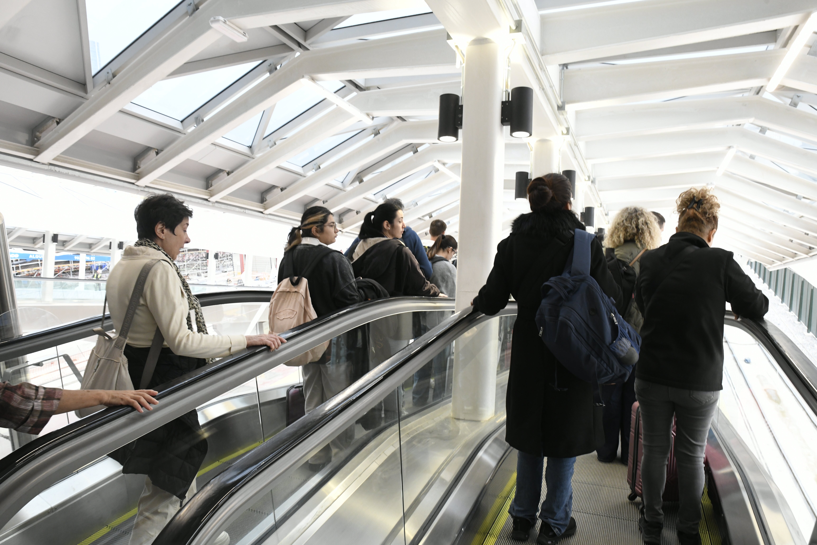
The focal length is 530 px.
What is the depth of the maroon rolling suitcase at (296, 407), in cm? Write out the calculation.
Edge pixels: (295, 384), (295, 421)
Real size ≈ 22.1 cm
Apparent size = 421 - 384 = 37 px
Distance = focal length · real size / apparent size = 530 · 22.1 / 37 = 316.6 cm
